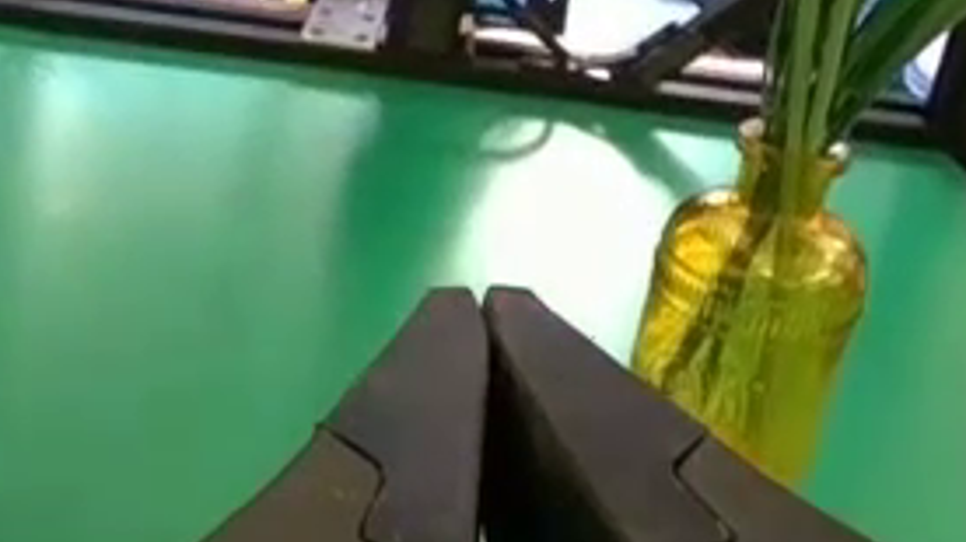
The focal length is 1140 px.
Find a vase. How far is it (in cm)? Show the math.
Position in the image: (754, 316)
Opposite edges: (657, 264), (853, 330)
Apparent size = √((853 − 657)² + (330 − 264)²) = 207 px
True size ≈ 5.9 cm
Distance = focal length × true size ÷ apparent size = 1140 × 5.9 ÷ 207 = 32.5 cm
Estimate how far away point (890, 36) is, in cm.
29.5
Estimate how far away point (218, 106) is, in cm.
69.3
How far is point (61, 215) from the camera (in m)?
0.532
